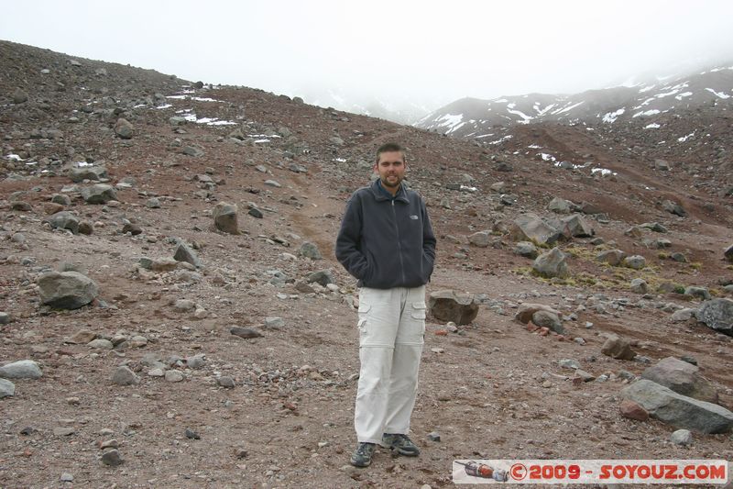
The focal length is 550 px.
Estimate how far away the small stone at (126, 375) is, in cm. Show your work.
Edges: (111, 378), (139, 378)
Physical span ≈ 28.8 cm
Span in the image = 139 − 111 = 28 px
Depth = focal length × physical span ÷ span in the image = 550 × 28.8 ÷ 28 = 565.7 cm
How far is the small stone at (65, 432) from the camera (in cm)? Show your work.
Edges: (52, 431), (74, 432)
Physical span ≈ 18.2 cm
Span in the image = √((74 − 52)² + (432 − 431)²) = 22 px
Depth = focal length × physical span ÷ span in the image = 550 × 18.2 ÷ 22 = 455.0 cm
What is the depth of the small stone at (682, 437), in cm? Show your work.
Edges: (670, 438), (692, 438)
Physical span ≈ 21.0 cm
Span in the image = 692 − 670 = 22 px
Depth = focal length × physical span ÷ span in the image = 550 × 21.0 ÷ 22 = 525.0 cm
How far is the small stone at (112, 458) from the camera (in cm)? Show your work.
Edges: (100, 459), (123, 459)
Physical span ≈ 17.7 cm
Span in the image = 123 − 100 = 23 px
Depth = focal length × physical span ÷ span in the image = 550 × 17.7 ÷ 23 = 423.3 cm
